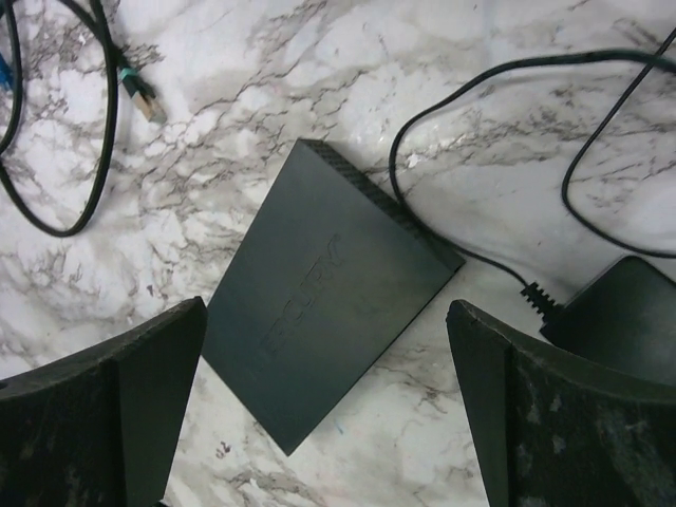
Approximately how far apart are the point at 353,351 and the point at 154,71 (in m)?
0.229

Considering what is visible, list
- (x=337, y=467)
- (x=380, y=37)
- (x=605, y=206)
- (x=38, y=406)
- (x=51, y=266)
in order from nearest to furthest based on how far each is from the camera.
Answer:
(x=38, y=406) < (x=605, y=206) < (x=380, y=37) < (x=337, y=467) < (x=51, y=266)

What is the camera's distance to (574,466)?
0.224 ft

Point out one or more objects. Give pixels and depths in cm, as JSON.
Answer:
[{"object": "plug", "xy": [145, 102], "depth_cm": 27.2}]

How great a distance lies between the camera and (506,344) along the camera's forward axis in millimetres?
98

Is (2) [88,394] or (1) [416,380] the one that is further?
(1) [416,380]

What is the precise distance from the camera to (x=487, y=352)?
0.109 meters

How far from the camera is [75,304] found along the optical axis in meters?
0.388

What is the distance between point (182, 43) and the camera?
0.858ft

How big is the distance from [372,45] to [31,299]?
43.9 cm

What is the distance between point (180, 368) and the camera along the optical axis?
0.414 feet

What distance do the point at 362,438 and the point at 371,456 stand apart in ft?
0.039

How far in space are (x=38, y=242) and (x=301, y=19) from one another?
349 millimetres

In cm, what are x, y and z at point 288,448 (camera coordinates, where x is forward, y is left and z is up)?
(24.8, 3.2, -11.6)

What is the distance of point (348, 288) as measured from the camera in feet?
0.674

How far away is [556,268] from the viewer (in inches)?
7.10

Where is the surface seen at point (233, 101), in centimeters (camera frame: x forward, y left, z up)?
(25.0, 6.5, 9.4)

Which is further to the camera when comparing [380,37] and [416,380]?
[416,380]
